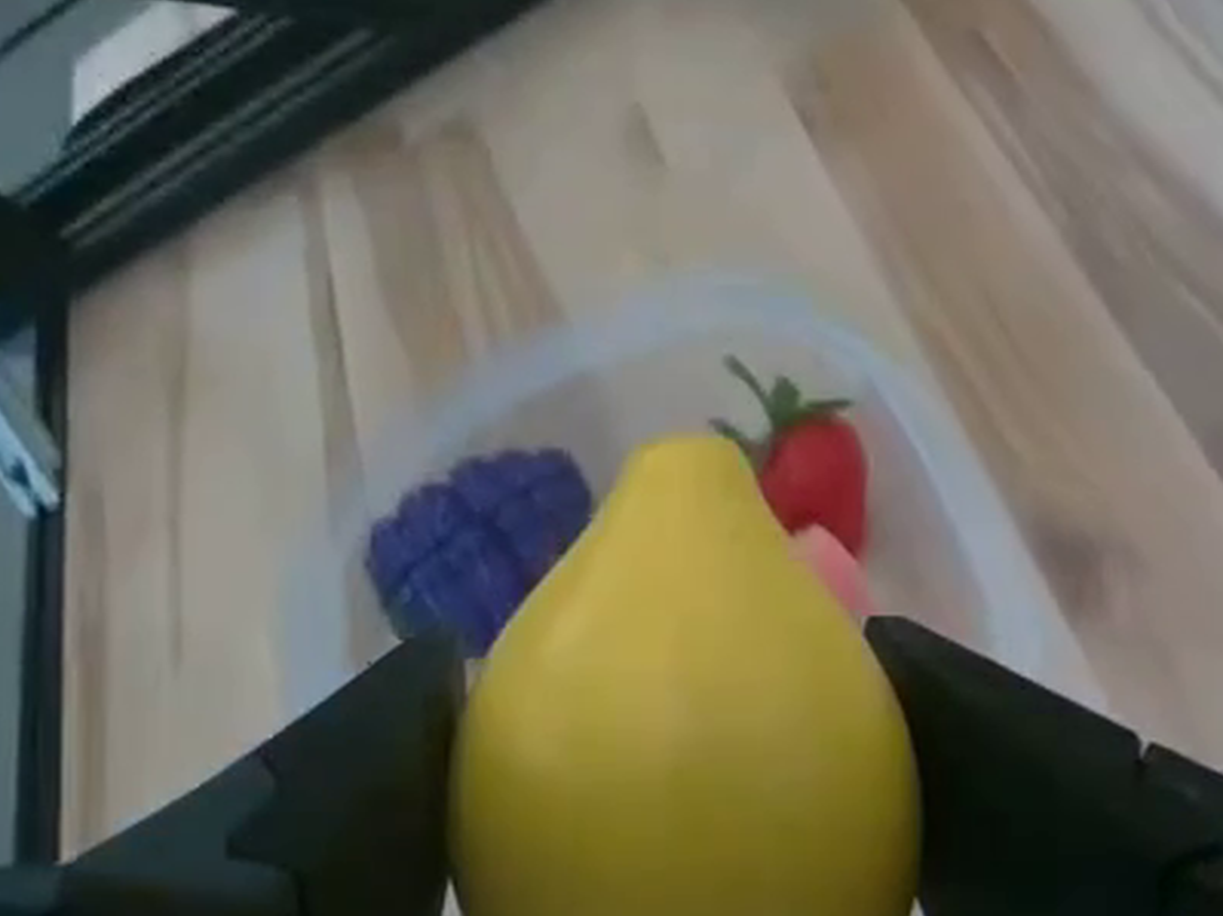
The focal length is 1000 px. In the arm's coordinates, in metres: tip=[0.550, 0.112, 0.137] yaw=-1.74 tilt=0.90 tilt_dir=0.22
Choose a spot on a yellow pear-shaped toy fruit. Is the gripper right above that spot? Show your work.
Yellow pear-shaped toy fruit: at (681, 733)
Where the gripper would land: (668, 657)
Gap right in the image: about 0.009 m
Gap up in the image: about -0.014 m
Image right, in the arm's axes = (cos(yaw), sin(yaw)) = (cos(-1.74), sin(-1.74)) = (-0.168, -0.986)
Image up, in the arm's axes = (-sin(yaw), cos(yaw)) = (0.986, -0.168)
Move = gap right * image right + gap up * image up = 0.009 * (-0.168, -0.986) + (-0.014) * (0.986, -0.168) = (-0.015, -0.007) m
Goal = tip + move = (0.550, 0.112) + (-0.015, -0.007) = (0.535, 0.105) m
Length of the move = sqrt((-0.015)^2 + (-0.007)^2) = 0.017 m
Lined up (within 0.02 m)? 0.017 < 0.02, so yes
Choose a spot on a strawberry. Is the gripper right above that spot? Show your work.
Strawberry: at (816, 467)
Where the gripper would land: (668, 657)
Gap right in the image: about -0.001 m
Gap up in the image: about 0.075 m
Image right, in the arm's axes = (cos(yaw), sin(yaw)) = (cos(-1.74), sin(-1.74)) = (-0.168, -0.986)
Image up, in the arm's axes = (-sin(yaw), cos(yaw)) = (0.986, -0.168)
Move = gap right * image right + gap up * image up = -0.001 * (-0.168, -0.986) + 0.075 * (0.986, -0.168) = (0.074, -0.012) m
Goal = tip + move = (0.550, 0.112) + (0.074, -0.012) = (0.624, 0.100) m
Length of the move = sqrt(0.074^2 + (-0.012)^2) = 0.075 m
Lined up (within 0.02 m)? 0.075 >= 0.02, so no
